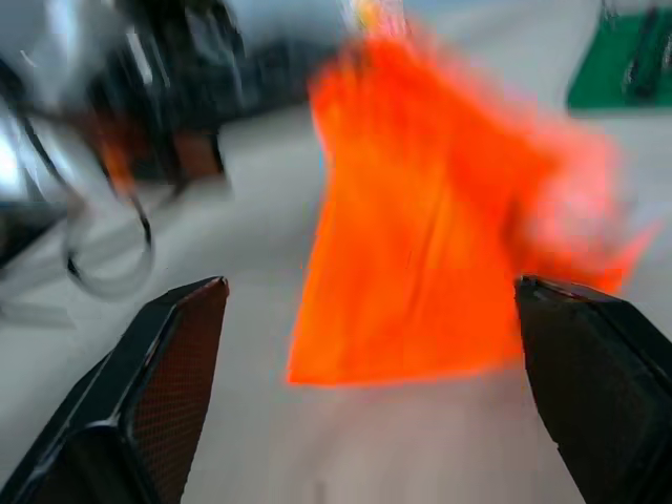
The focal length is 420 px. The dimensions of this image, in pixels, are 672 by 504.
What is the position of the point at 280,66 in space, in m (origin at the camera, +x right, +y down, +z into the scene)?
(-0.016, -0.059, 0.130)

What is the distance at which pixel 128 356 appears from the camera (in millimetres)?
63

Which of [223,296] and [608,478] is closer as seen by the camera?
[608,478]

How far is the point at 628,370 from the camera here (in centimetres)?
6.1

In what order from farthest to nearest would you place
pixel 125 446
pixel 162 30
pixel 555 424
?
pixel 162 30 > pixel 555 424 > pixel 125 446

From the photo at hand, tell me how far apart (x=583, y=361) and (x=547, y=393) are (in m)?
0.01

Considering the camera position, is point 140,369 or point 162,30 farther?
point 162,30

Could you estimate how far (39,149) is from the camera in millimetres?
184

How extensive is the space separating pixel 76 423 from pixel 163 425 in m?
0.01

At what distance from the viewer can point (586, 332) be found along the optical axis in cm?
7.1

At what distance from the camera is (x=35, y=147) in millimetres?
184

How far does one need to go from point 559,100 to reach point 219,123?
0.31m

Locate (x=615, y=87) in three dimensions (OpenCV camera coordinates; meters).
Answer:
(0.220, -0.129, 0.318)

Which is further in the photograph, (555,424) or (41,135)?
(41,135)

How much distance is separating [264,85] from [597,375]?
12.0 centimetres

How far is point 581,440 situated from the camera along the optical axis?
72mm

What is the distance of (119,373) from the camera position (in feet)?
0.20

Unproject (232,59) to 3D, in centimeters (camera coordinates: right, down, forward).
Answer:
(-3.2, -6.2, 13.2)

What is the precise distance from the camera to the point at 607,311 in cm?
7.1

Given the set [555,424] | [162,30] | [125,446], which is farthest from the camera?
[162,30]

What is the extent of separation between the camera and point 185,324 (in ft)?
0.24

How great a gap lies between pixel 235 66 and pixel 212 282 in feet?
0.26

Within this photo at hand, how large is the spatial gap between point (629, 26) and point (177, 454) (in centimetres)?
46.1
